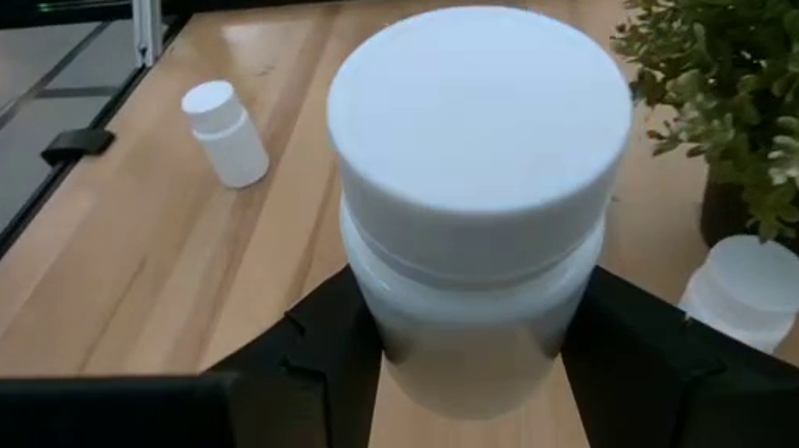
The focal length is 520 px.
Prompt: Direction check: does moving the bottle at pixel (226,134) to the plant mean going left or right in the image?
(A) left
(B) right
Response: B

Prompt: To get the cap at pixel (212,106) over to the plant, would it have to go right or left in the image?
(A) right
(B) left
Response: A

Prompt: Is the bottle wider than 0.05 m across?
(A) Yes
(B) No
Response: B

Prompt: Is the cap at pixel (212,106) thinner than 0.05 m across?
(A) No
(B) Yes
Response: B

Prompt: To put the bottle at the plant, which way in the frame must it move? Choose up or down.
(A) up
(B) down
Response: A

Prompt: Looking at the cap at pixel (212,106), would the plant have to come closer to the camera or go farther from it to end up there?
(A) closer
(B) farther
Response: B

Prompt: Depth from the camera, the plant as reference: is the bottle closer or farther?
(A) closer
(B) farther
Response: B

